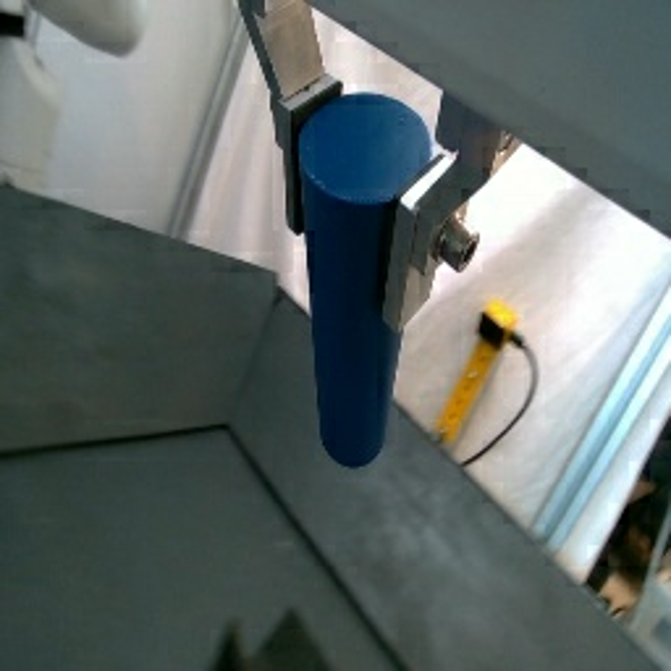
whats closer to the camera the spot at pixel (77, 197) or the spot at pixel (242, 281)
The spot at pixel (242, 281).
does the spot at pixel (132, 475) sit further than 10 inches away from the lens
(Y/N)
Y.
Tell me the distance from the viewpoint to the spot at pixel (252, 525).
Approximately 20.2 inches.
